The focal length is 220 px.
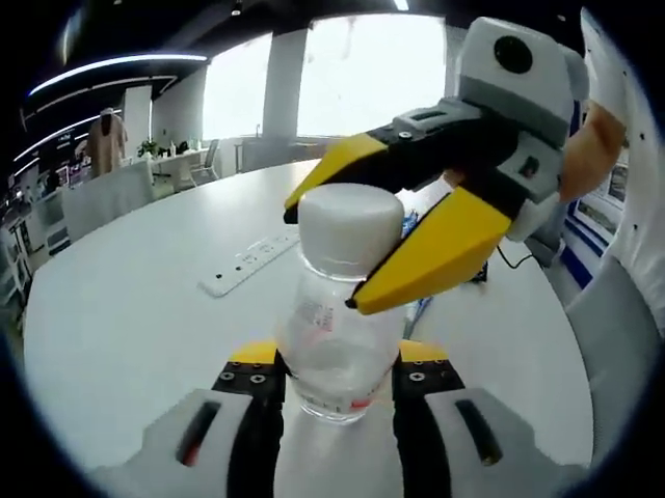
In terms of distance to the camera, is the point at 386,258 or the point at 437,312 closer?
the point at 386,258

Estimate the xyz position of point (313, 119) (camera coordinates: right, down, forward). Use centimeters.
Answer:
(-32.4, -163.2, 246.0)

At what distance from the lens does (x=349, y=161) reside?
0.082 metres

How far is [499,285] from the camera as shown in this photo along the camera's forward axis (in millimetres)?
322

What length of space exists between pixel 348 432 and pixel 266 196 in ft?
2.073

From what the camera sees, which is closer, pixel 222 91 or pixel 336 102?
pixel 336 102

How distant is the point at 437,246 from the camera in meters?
0.056

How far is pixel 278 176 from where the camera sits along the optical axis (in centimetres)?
87.9

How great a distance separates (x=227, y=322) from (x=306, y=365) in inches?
7.17

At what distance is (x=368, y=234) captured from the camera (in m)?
0.061

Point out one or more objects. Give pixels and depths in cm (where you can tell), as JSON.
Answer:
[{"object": "white cap", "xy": [351, 218], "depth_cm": 6.0}, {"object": "black cable", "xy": [480, 274]}, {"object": "white power strip", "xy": [249, 264], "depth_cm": 32.6}, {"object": "bluish wrapper", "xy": [416, 307], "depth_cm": 25.5}, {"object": "white table", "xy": [126, 312]}, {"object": "clear plastic bottle", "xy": [335, 337]}]

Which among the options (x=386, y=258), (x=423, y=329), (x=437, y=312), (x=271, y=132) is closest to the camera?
(x=386, y=258)

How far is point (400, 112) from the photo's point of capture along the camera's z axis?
79.86 inches

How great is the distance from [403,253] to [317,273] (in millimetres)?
29

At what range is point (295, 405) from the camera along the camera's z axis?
0.490 feet

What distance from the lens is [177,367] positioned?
151 millimetres

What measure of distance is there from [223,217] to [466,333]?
1.766 feet

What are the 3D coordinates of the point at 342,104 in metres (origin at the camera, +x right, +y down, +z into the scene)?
(0.047, -1.723, 2.239)
